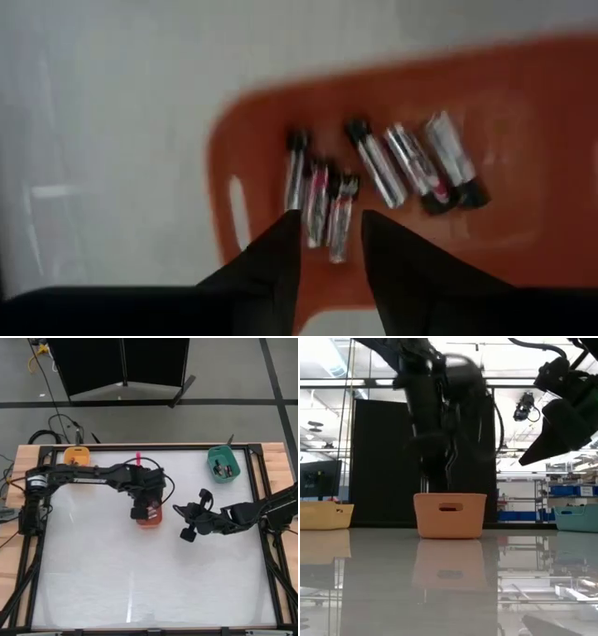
**Is the orange tray seen at (533, 104) within 4.1cm of the gripper's line of approach? Answer in JSON.**
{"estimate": false}

**How far must I push the gripper forward so the fingertips line up with the orange tray seen at (533, 104)? Answer in cm. No need to be exact. Answer in JSON.**
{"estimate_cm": 4}

